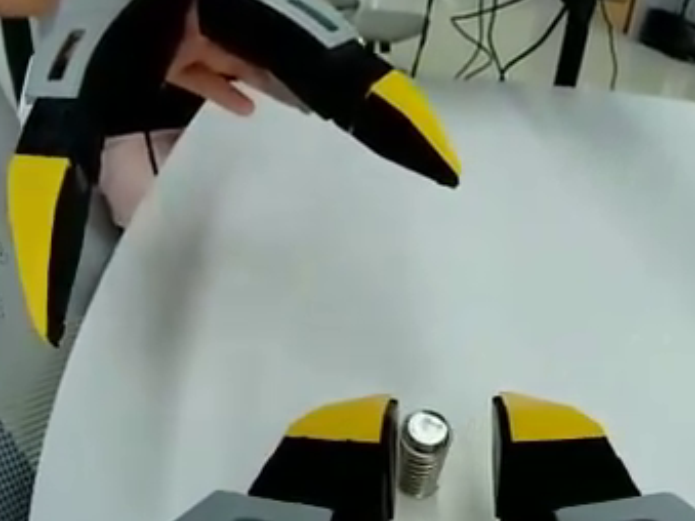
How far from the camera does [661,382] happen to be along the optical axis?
0.17m

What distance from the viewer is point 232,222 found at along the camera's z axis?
0.28m

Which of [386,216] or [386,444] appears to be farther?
[386,216]

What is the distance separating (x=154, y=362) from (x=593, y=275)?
9.78 inches

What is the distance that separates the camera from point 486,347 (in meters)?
0.20

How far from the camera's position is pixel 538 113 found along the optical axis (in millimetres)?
394

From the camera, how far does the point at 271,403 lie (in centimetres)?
18.5

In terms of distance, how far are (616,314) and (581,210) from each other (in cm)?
9.9

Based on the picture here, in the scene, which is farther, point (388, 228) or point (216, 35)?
point (388, 228)

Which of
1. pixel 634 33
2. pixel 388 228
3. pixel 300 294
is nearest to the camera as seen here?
pixel 300 294

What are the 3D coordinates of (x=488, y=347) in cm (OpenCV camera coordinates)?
(6.7, 4.4, 20.1)

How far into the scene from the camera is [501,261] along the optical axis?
24.3cm

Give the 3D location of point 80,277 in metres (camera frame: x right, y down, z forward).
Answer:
(-0.170, 0.016, 0.237)

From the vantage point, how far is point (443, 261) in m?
0.24

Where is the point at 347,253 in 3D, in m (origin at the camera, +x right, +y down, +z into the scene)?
(0.000, -0.004, 0.253)

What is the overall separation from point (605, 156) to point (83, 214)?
1.275 ft

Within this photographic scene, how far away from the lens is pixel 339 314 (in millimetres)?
220

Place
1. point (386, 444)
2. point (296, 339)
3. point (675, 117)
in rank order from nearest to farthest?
point (386, 444)
point (296, 339)
point (675, 117)

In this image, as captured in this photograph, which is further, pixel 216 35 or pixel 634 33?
pixel 634 33

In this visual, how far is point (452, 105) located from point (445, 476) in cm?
35.4

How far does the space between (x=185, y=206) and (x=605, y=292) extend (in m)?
0.28

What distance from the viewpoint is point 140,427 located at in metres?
0.17

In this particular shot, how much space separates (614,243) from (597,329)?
0.267 ft
